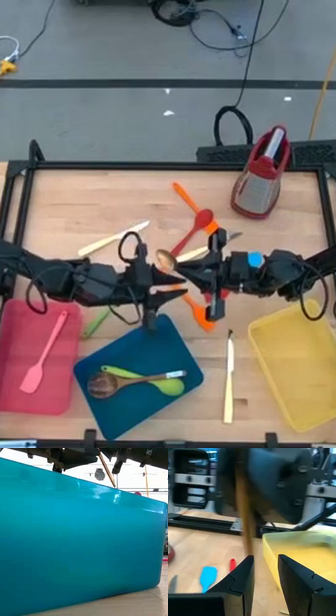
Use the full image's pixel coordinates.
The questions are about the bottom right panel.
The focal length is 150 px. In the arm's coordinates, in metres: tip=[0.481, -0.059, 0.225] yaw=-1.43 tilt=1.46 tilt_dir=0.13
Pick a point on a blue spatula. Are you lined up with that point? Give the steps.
Blue spatula: pixel (208, 576)
Spot straight below the gripper: (264, 559)
Error right in the image ~ -0.103 m
Error up in the image ~ 0.207 m, after correcting for the viewing angle (in raw pixels, the point is below the landing spot)
Image right, in the arm's axes = (cos(yaw), sin(yaw)) = (cos(-1.43), sin(-1.43)) = (0.140, -0.990)
Image up, in the arm's axes = (-sin(yaw), cos(yaw)) = (0.990, 0.140)
Move = error right * image right + error up * image up = -0.103 * (0.140, -0.990) + 0.207 * (0.990, 0.140) = (0.191, 0.131) m
Target = tip + move = (0.481, -0.059) + (0.191, 0.131) = (0.672, 0.072) m
Length of the move = sqrt(0.191**2 + 0.131**2) = 0.232 m
Lined up (within 0.02 m)? 0.232 >= 0.02, so no
